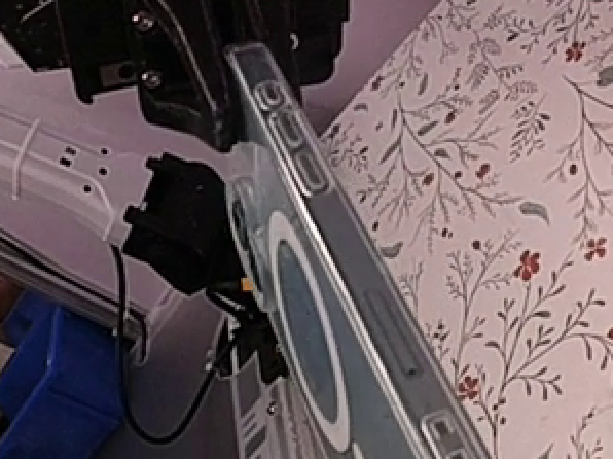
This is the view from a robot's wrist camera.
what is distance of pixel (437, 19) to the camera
0.633 metres
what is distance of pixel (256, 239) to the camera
0.187 metres
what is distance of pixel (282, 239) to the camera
0.155 metres
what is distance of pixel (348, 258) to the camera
0.122 metres
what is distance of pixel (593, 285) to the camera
0.335 metres
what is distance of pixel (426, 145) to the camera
0.534 metres
